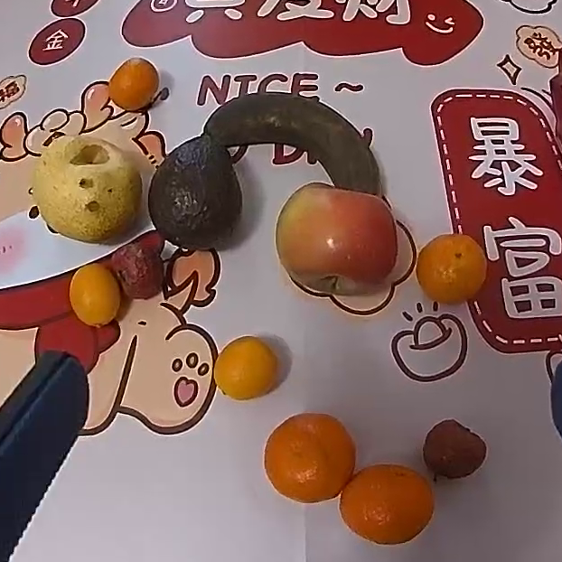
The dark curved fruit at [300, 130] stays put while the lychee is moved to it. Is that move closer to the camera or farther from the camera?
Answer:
farther
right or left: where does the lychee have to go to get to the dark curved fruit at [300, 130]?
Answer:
left
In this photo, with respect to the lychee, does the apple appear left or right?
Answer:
left
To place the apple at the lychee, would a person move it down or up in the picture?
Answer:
down
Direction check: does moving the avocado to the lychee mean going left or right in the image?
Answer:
right
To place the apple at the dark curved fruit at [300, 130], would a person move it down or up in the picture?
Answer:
up
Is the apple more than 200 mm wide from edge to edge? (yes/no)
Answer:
no
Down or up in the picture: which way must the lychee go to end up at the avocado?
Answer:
up
